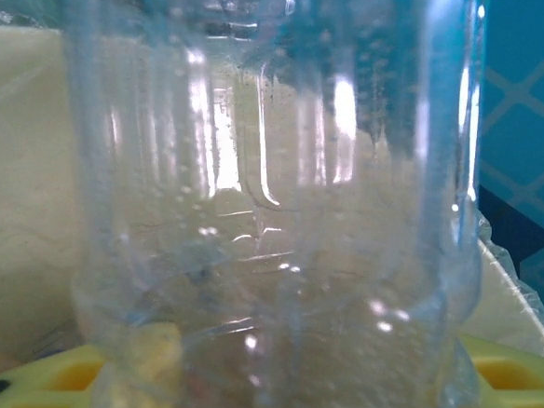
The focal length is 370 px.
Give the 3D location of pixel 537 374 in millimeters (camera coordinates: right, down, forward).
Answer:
(47, 30, 62)

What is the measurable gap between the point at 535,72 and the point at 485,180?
5.5 cm

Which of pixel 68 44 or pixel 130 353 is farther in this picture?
pixel 68 44

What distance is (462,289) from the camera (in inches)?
5.64

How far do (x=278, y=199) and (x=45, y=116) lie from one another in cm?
10.6

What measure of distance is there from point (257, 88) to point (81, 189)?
0.312 feet

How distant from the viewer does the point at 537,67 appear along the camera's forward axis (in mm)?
144

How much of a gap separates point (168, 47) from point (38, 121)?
0.060 meters

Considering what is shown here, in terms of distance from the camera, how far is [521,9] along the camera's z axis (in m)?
0.137

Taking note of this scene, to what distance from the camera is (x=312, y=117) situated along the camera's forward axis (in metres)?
0.168

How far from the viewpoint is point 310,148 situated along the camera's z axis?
17.2 cm

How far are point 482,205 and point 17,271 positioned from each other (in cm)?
23.1

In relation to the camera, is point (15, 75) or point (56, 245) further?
point (56, 245)

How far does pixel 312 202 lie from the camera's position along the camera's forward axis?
0.180 meters

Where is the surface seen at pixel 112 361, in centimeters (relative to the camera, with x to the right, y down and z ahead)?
(-3.1, 3.1, 7.1)

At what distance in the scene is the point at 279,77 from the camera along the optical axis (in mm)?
166

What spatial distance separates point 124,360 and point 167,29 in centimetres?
13.0

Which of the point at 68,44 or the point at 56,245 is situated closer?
the point at 68,44

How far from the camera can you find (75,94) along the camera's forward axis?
147mm

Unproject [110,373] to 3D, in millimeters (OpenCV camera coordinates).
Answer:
(-30, 32, 69)

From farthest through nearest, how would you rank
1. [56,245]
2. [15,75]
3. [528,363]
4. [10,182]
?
[56,245]
[10,182]
[15,75]
[528,363]

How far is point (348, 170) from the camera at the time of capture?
0.173 m

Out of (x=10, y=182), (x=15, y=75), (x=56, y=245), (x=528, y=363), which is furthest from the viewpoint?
(x=56, y=245)
